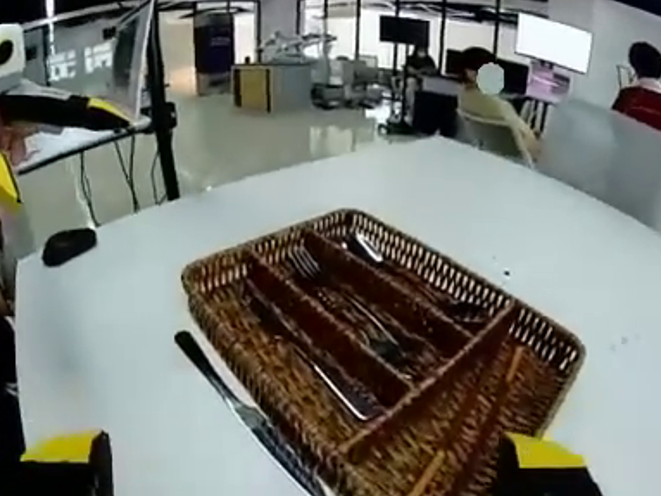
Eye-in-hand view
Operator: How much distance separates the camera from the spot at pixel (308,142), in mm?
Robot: about 3883 mm
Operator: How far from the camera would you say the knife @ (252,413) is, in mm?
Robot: about 277 mm
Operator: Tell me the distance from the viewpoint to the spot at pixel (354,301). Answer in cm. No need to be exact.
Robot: about 40 cm
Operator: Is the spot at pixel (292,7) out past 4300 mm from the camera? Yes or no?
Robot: yes
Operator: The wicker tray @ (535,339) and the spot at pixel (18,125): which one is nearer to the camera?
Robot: the spot at pixel (18,125)
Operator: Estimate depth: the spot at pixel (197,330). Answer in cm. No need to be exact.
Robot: about 36 cm
